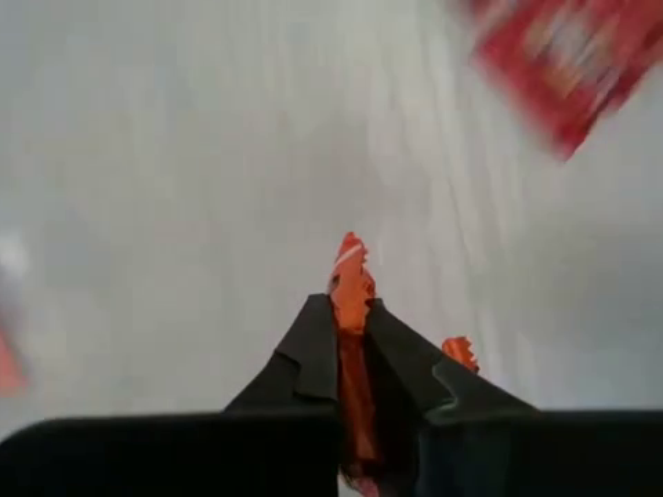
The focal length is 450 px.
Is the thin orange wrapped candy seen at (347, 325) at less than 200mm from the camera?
yep
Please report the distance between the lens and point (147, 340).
roughly 275mm
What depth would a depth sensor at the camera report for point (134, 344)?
roughly 276mm
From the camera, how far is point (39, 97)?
roughly 245mm
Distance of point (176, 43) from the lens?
roughly 238mm
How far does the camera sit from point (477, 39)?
roughly 235mm
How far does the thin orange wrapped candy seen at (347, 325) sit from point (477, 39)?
roughly 203mm
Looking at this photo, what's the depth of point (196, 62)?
roughly 240mm
